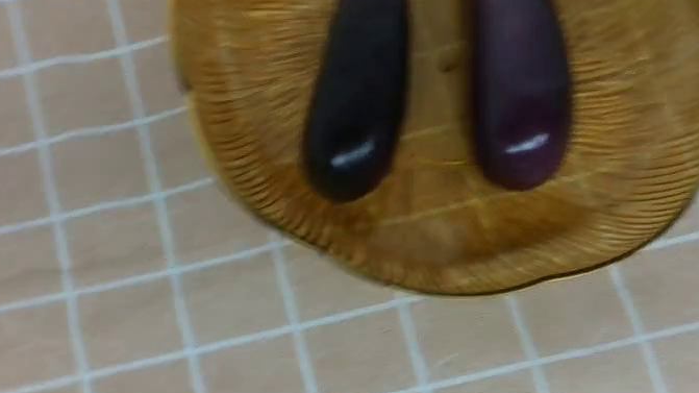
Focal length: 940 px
Operator: How far off is the surface at <98, 323> from whoever took this picture, in millimetres? Roughly is fine. Just the number.
Robot: 412
Operator: dist the surface at <98, 323> to the surface at <44, 219>, in millimetres? Roughly is fine. Just the number.
Robot: 56
Operator: The surface at <44, 219> — depth, in millimetres? Roughly is fine. Just the number.
Robot: 428
Operator: Give an estimate of the distance between the surface at <175, 222> and the surface at <420, 266>. Report lengths in millimetres. Roughly is fine. Just the number.
Robot: 113
Operator: What depth does the camera see the surface at <425, 389> at, in millimetres? Roughly is fine. Just the number.
Robot: 401
Operator: In the actual world, the surface at <425, 389> is how far from the surface at <218, 273>, in millimetres? Roughly is fine. Just the number.
Robot: 105
